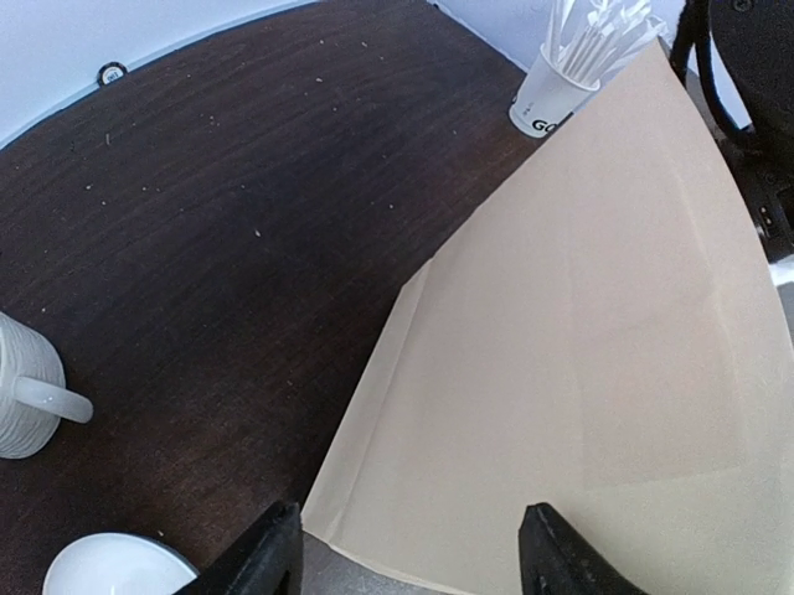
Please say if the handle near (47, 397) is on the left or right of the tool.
Hmm, left.
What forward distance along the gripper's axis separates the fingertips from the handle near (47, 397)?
About 7.6 cm, forward only.
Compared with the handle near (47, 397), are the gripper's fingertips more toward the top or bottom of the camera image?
The gripper's fingertips are closer to the bottom edge than the handle near (47, 397).
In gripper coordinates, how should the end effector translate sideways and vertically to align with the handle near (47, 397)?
Go 21.4 cm left and 3.4 cm down.
